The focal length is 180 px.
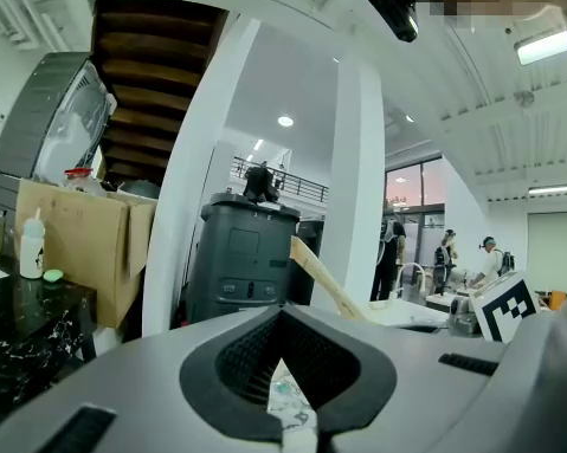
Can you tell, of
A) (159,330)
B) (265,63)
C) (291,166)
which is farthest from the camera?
(291,166)

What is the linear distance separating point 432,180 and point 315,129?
14.541ft

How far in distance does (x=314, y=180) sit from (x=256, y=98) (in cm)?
396.8

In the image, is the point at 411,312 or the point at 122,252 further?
the point at 411,312

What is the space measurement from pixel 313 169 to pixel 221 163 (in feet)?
18.91

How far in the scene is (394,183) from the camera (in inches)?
246.56

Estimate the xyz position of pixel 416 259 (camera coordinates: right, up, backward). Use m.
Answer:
(4.382, -1.123, -5.133)

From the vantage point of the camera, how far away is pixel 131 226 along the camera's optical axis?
471 mm

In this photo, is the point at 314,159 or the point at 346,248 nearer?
the point at 346,248

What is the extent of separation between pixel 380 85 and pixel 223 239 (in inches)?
57.54

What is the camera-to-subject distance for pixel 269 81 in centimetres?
414.2

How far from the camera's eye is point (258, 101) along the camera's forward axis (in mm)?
4914

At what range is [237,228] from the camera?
2.953 ft

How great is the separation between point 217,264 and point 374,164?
98.8 centimetres

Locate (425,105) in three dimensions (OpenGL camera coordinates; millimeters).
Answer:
(1571, 1307, -1423)

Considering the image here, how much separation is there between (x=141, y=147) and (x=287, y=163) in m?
5.63

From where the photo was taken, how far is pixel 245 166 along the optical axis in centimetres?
593.1

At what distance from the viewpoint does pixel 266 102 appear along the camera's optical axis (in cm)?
496.6

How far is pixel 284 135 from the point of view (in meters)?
5.99

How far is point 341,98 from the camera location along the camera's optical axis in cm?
105.8

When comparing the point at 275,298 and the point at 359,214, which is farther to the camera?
the point at 275,298

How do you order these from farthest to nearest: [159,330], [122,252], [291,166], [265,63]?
[291,166] > [265,63] > [159,330] > [122,252]

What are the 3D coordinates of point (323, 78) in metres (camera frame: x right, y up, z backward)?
(1.085, 3.880, -3.810)
